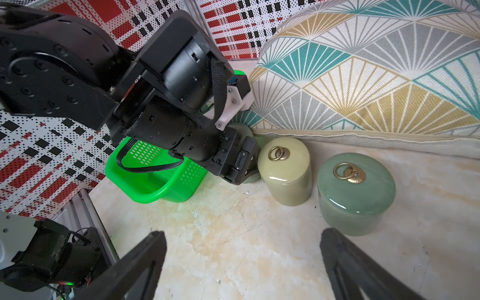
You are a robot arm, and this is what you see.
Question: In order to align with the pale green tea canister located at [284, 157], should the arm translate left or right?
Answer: Right, that's it.

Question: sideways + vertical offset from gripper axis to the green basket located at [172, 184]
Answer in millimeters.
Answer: To line the gripper up with the green basket located at [172, 184] in its own frame, it should move 123 mm to the left and 101 mm down.

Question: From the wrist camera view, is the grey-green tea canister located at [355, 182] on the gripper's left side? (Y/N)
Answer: N.

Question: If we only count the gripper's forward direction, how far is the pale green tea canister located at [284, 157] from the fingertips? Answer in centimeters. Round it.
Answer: Looks like 15 cm.

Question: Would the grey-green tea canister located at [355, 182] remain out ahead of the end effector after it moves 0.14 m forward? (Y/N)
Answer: N.

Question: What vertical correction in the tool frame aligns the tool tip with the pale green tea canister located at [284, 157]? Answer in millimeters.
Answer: For the arm to point straight at the pale green tea canister located at [284, 157], its up/down shift in the gripper frame is 35 mm down.

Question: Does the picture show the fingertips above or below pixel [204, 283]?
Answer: The fingertips appear above pixel [204, 283] in the picture.

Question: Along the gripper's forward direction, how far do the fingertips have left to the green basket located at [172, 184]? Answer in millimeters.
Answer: Close to 176 mm.

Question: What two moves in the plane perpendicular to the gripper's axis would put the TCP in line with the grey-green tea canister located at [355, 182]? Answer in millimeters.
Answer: The gripper should go 133 mm to the right and 33 mm down.

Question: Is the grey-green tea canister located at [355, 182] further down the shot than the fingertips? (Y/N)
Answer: N.

